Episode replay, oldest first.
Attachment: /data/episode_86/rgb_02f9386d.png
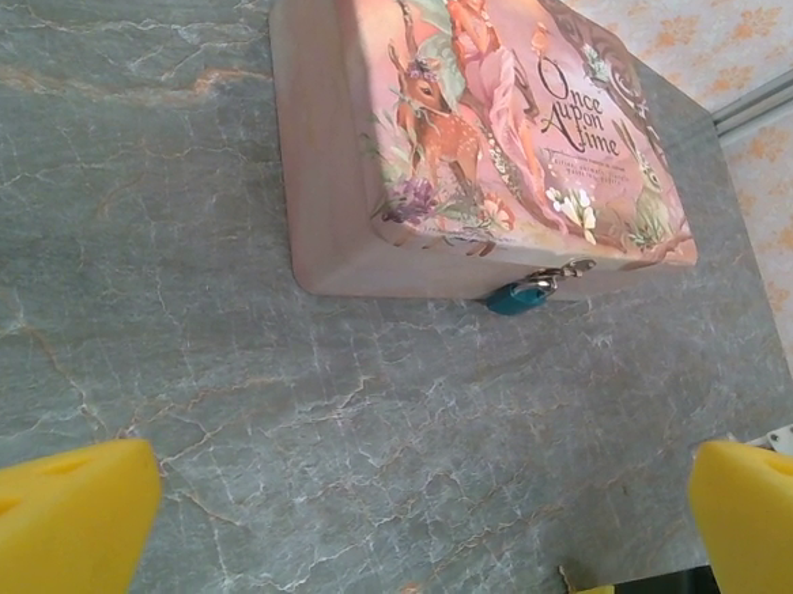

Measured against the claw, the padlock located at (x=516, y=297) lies right.
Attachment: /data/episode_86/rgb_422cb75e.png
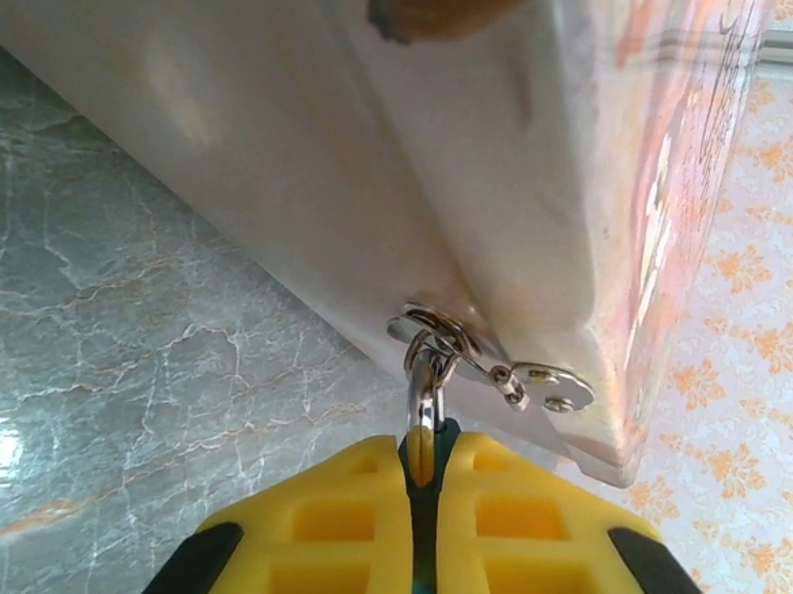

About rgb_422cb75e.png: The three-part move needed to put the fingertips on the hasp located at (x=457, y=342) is 6 mm right, 20 mm up and 9 mm forward.
